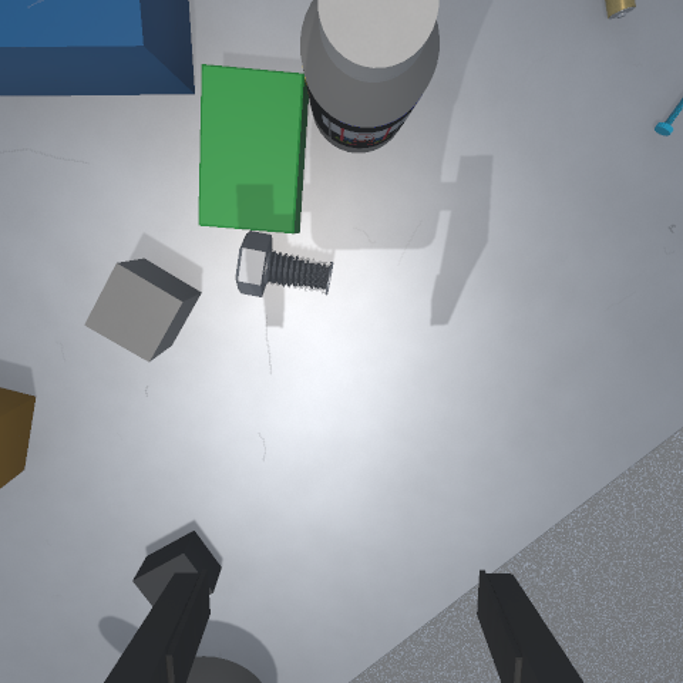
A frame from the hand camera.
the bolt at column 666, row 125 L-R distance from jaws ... Right: 142 mm
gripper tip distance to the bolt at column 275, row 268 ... 138 mm
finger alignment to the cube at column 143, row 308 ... Left: 85 mm, up: 59 mm
